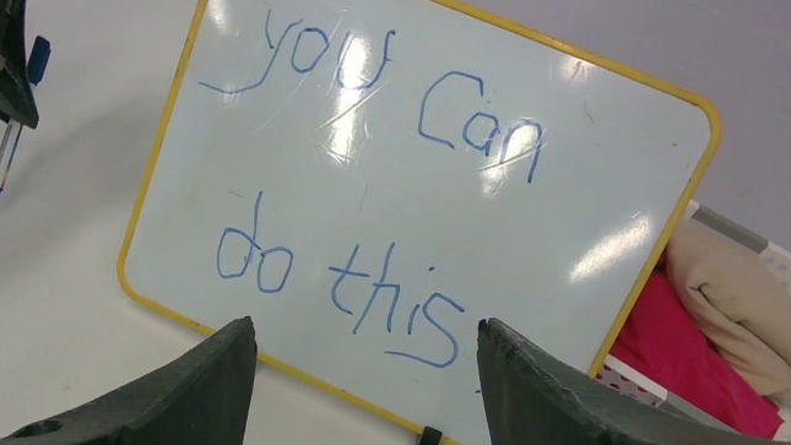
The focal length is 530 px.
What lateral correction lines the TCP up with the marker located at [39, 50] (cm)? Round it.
Left by 28 centimetres.
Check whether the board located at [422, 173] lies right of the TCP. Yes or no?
Yes.
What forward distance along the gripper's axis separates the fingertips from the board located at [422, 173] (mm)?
191 millimetres.
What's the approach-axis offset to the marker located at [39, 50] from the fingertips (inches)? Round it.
13 inches.
